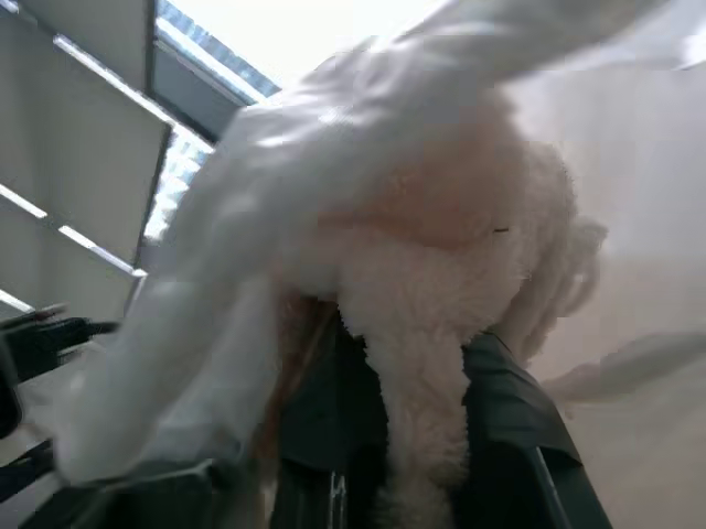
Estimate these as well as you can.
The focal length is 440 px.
range to the spot at (453, 238)	0.071m.
the spot at (386, 295) range from camera	0.062m.
camera range to the spot at (566, 220)	0.086m.
sensor-to-spot at (544, 311) distance	0.095m.
depth offset the spot at (562, 218) relative to the spot at (471, 338)	0.022m.
viewer distance to the spot at (522, 247)	0.074m.
